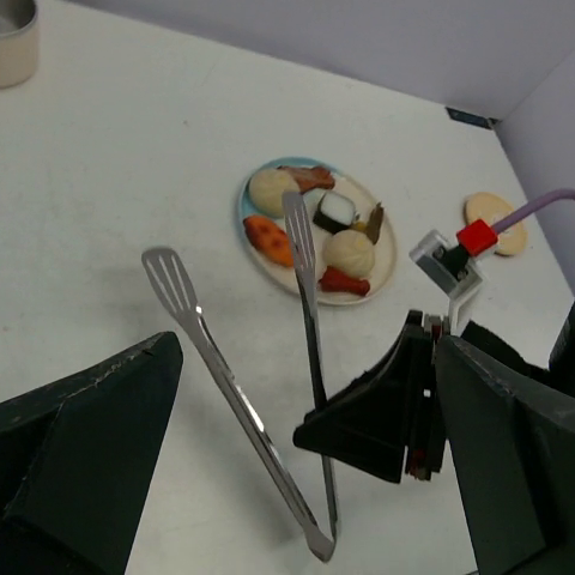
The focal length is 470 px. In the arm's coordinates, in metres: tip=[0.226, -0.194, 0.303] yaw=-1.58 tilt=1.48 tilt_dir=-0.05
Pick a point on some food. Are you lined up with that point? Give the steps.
Food: at (349, 250)
Spot straight below the gripper: (146, 494)
Offset right in the image ≈ 0.155 m
Offset up in the image ≈ 0.259 m
Image right, in the arm's axes = (cos(yaw), sin(yaw)) = (cos(-1.58), sin(-1.58)) = (-0.009, -1.000)
Image up, in the arm's axes = (-sin(yaw), cos(yaw)) = (1.000, -0.009)
Move = offset right × image right + offset up × image up = 0.155 × (-0.009, -1.000) + 0.259 × (1.000, -0.009) = (0.258, -0.157) m
New position = tip + move = (0.226, -0.194) + (0.258, -0.157) = (0.484, -0.351) m
Distance to move = √(0.258² + (-0.157)²) = 0.302 m
Lined up (within 0.02 m)? 0.302 ≥ 0.02, so no
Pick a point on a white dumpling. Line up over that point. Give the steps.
White dumpling: at (268, 185)
Spot straight below the gripper: (146, 494)
Offset right in the image ≈ 0.056 m
Offset up in the image ≈ 0.319 m
Image right, in the arm's axes = (cos(yaw), sin(yaw)) = (cos(-1.58), sin(-1.58)) = (-0.009, -1.000)
Image up, in the arm's axes = (-sin(yaw), cos(yaw)) = (1.000, -0.009)
Move = offset right × image right + offset up × image up = 0.056 × (-0.009, -1.000) + 0.319 × (1.000, -0.009) = (0.318, -0.059) m
New position = tip + move = (0.226, -0.194) + (0.318, -0.059) = (0.544, -0.253) m
Distance to move = √(0.318² + (-0.059)²) = 0.323 m
Lined up already (within 0.02 m)? 0.323 ≥ 0.02, so no
